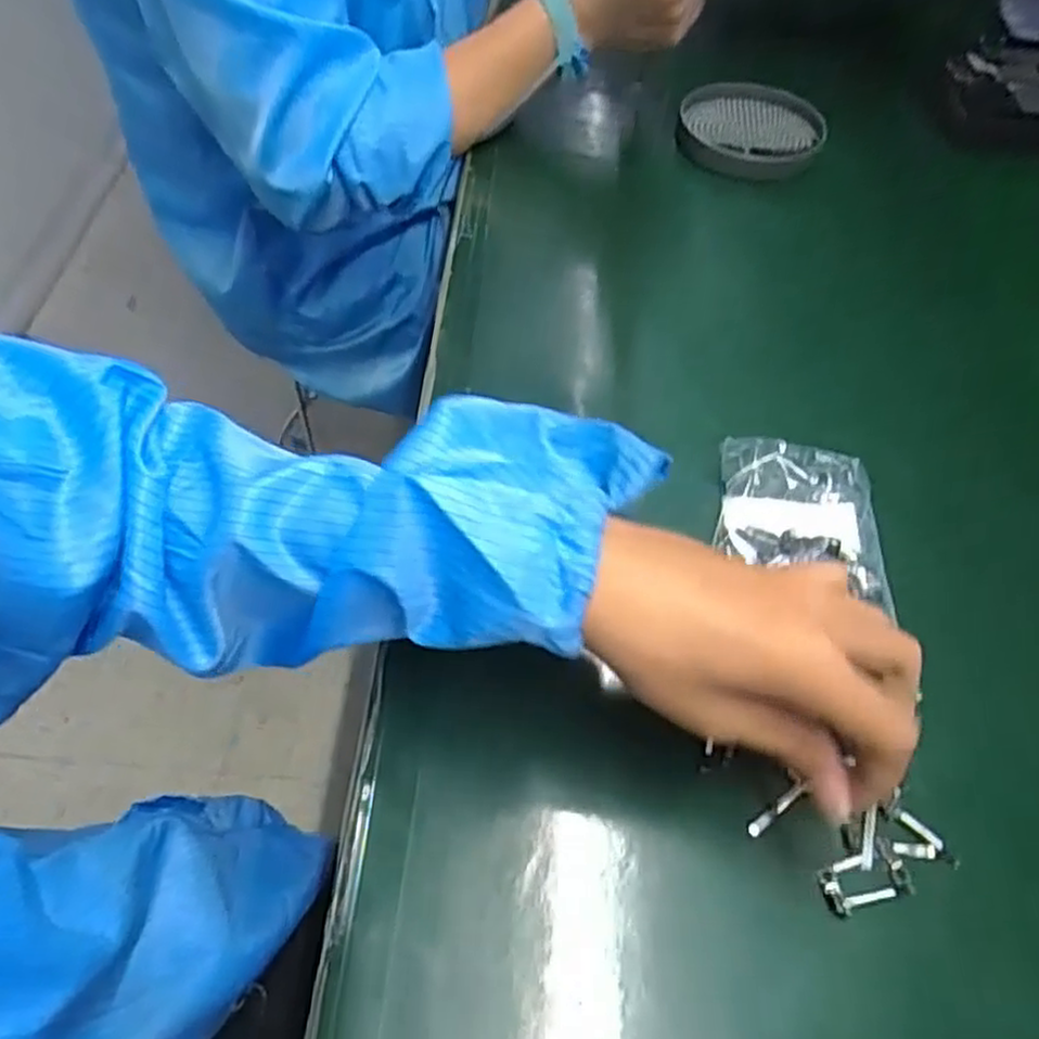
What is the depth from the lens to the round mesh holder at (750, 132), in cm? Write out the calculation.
Edge pixels: (677, 114), (824, 144)
Real size across the view ≈ 12.4 cm
Size in the image = √((824 - 677)² + (144 - 114)²) = 150 px
Focal length ≈ 800 px
Depth = focal length · real size / size in the image = 800 · 12.4 / 150 = 66.1 cm
